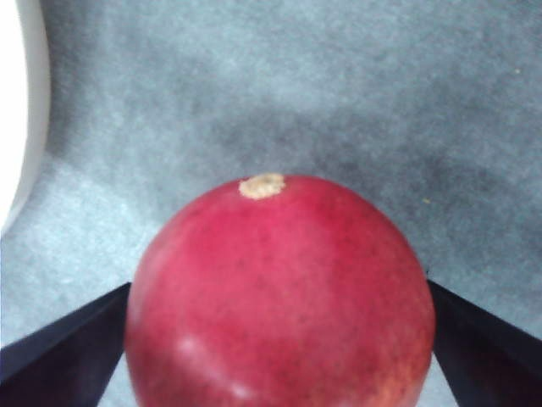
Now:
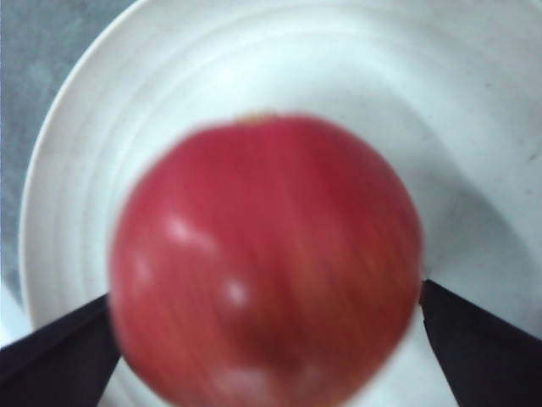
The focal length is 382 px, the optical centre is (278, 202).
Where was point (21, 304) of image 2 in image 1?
out of view
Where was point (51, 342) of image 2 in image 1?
on the gripper
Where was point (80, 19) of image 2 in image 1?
out of view
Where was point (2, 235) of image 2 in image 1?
out of view
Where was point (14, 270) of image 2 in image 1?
out of view
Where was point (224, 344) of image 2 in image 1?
out of view
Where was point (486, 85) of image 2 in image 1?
out of view
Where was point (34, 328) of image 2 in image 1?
out of view
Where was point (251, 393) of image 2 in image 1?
out of view
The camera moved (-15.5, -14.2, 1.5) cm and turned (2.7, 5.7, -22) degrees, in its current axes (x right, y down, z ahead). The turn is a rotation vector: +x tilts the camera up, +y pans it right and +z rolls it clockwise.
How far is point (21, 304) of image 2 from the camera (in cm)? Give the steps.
Same point in image 1: out of view, so can't triangulate
Depth by eye ≈ 17.5 cm
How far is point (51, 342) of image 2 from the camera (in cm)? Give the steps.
Same point in image 1: it moves with the camera, so can't triangulate
Depth by eye ≈ 7.9 cm
